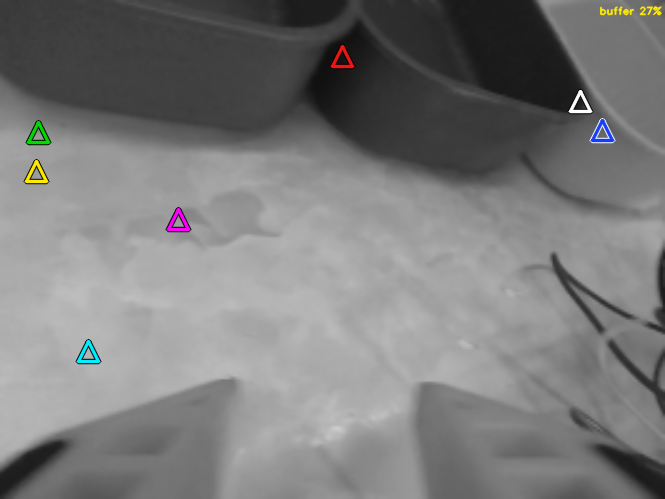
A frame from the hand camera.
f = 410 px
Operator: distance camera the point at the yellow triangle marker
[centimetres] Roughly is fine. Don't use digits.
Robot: sixteen centimetres
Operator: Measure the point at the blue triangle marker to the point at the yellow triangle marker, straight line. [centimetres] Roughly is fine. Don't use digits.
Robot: thirty centimetres
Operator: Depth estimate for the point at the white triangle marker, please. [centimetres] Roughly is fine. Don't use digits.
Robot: twenty-three centimetres
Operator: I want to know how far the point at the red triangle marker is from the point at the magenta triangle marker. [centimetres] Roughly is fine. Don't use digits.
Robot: eleven centimetres
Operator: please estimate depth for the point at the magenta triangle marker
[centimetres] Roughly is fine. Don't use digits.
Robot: seventeen centimetres
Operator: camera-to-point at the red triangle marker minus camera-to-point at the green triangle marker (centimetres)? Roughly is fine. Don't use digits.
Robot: three centimetres
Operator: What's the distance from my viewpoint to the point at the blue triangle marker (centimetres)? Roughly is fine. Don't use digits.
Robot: twenty-five centimetres
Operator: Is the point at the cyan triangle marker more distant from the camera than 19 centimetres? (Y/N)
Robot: N
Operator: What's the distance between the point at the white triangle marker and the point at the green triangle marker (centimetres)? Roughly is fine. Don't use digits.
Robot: twenty-eight centimetres
